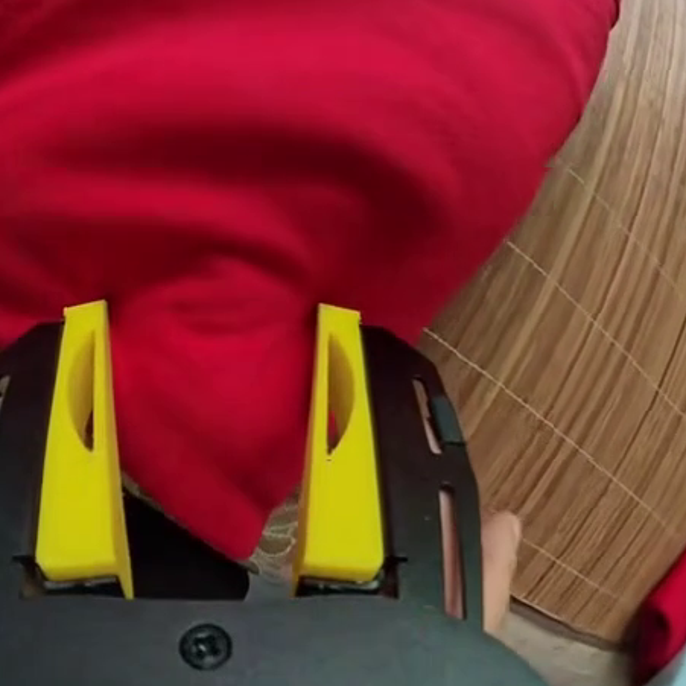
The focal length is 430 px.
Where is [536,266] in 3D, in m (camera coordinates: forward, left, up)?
(0.251, -0.119, 0.043)

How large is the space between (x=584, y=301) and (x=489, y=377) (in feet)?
0.275

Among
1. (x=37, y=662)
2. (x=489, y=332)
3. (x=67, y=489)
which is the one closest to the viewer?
(x=37, y=662)

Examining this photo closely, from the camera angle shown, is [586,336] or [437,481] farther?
[586,336]

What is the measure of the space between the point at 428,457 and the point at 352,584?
3.0 cm

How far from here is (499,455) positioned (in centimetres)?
25.9

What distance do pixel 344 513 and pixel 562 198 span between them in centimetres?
25.5

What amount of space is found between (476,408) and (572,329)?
0.268 ft

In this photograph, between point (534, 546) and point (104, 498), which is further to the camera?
point (534, 546)

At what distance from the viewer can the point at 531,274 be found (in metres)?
0.251

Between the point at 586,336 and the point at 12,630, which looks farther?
the point at 586,336

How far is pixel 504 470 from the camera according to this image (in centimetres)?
26.1

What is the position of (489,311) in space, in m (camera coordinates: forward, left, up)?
(0.248, -0.086, 0.018)

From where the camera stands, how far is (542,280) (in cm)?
25.3

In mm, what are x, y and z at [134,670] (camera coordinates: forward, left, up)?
(39, 22, -41)

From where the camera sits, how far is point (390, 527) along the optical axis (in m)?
0.073

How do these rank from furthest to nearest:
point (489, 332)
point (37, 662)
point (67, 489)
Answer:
1. point (489, 332)
2. point (67, 489)
3. point (37, 662)

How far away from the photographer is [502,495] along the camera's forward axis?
10.31 inches

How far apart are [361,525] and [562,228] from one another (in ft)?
0.811

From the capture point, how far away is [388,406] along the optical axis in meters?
0.093

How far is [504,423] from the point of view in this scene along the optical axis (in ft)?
0.845

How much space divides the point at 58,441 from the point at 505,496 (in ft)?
0.866

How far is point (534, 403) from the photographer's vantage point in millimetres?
260
